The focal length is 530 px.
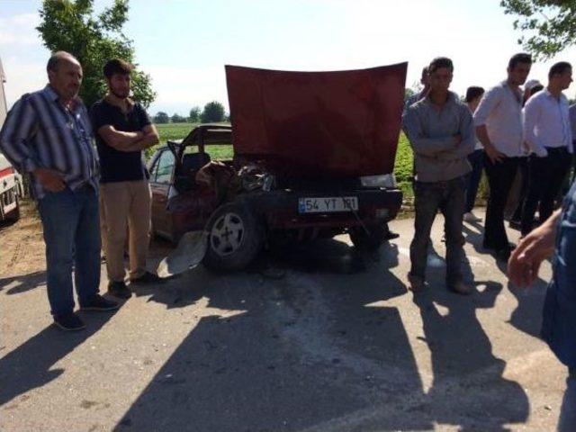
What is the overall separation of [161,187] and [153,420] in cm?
425

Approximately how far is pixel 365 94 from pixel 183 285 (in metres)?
2.50

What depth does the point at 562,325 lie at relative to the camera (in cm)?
177

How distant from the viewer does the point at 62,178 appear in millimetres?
3891

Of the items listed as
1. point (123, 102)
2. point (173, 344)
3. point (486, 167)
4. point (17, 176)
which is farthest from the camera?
point (17, 176)

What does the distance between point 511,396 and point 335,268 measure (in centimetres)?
272

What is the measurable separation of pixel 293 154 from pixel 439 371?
8.69ft

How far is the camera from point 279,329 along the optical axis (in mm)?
3973

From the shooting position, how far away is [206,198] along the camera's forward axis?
5898 mm

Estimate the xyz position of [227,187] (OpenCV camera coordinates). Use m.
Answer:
(-0.66, -0.31, 5.73)

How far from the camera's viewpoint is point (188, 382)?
3.21 m

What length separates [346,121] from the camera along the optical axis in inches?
195

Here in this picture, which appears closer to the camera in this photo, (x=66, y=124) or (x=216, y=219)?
(x=66, y=124)

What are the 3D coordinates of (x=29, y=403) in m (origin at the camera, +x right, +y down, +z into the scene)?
(-1.49, 1.08, 3.04)

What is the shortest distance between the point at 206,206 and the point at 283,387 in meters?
3.14

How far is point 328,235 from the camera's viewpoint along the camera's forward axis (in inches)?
229

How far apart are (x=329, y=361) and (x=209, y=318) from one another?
1244mm

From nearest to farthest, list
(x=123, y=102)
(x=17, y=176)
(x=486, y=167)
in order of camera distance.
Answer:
(x=123, y=102)
(x=486, y=167)
(x=17, y=176)

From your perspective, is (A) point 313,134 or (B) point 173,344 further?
(A) point 313,134

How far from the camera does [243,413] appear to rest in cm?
284

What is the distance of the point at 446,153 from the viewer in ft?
14.7

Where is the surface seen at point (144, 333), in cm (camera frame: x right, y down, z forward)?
(-108, 88, 399)
